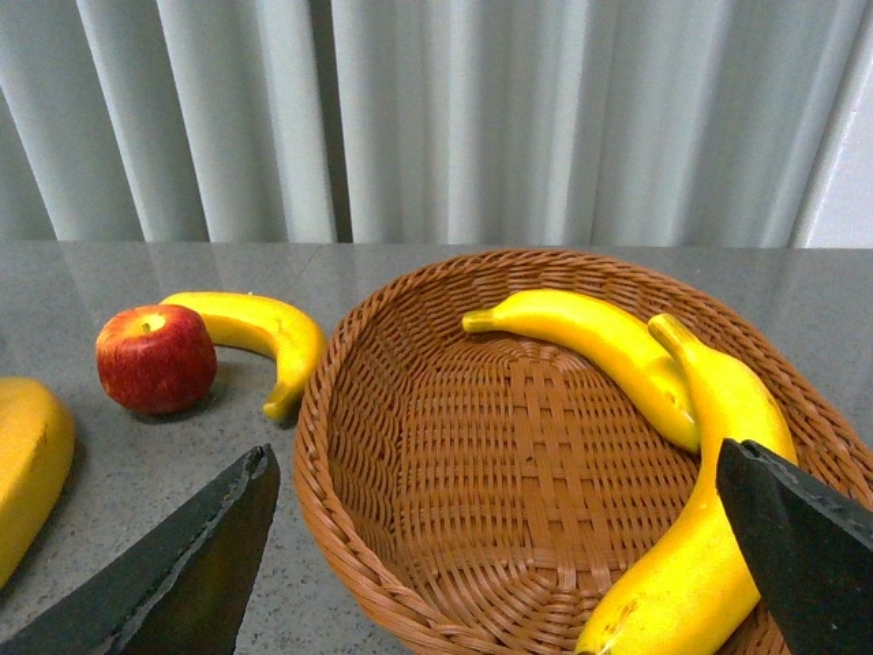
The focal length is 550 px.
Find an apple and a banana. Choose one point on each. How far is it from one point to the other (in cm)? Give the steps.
Apple: pixel (156, 348), depth ≈ 33.2 cm
Banana: pixel (265, 326), depth ≈ 39.4 cm
Offset in the image plane ≈ 5.0 cm
Depth offset = 39.4 - 33.2 = 6.2 cm
Total distance = √(offset in the image plane² + depth offset²) = √(5.0² + 6.2²) = 8.0 cm
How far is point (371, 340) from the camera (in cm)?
34.7
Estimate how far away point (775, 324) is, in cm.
46.6
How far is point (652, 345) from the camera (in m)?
0.336
